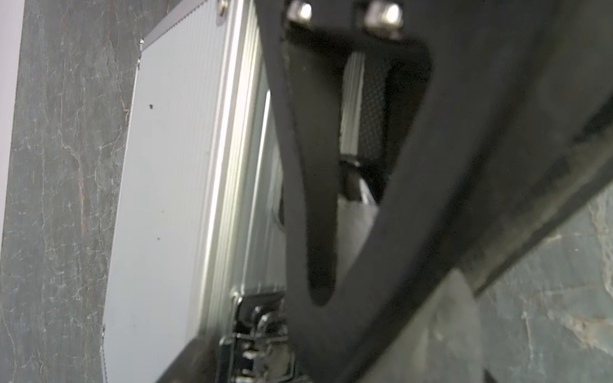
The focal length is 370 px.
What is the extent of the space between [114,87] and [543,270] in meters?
0.388

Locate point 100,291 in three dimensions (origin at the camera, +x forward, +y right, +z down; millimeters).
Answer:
(387, -202, 89)

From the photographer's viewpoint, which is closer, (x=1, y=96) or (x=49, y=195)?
(x=49, y=195)

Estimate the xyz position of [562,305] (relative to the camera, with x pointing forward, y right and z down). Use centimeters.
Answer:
(18.1, 12.2, 5.0)

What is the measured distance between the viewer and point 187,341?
4.05 inches

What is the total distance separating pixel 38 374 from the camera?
45.3cm

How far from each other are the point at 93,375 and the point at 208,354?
0.377 metres

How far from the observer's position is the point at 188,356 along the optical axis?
0.089 m

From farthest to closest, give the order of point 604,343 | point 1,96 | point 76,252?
point 1,96 → point 76,252 → point 604,343

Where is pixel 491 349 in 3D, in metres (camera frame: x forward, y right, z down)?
(0.199, 0.095, 0.075)

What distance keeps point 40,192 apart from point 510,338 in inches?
19.57

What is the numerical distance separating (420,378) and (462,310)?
1.5 centimetres

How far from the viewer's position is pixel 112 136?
14.80 inches

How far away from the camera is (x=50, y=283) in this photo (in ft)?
1.445

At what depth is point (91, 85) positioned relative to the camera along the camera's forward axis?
0.398 m

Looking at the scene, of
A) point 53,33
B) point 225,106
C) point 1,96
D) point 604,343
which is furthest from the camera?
point 1,96

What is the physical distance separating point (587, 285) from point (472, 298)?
150 millimetres

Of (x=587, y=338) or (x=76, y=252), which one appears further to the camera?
(x=76, y=252)

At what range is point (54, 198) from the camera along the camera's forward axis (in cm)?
43.6

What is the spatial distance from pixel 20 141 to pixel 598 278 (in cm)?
59.5

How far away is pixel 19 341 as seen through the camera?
1.577 feet

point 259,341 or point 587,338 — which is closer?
point 259,341

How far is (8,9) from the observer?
496 mm
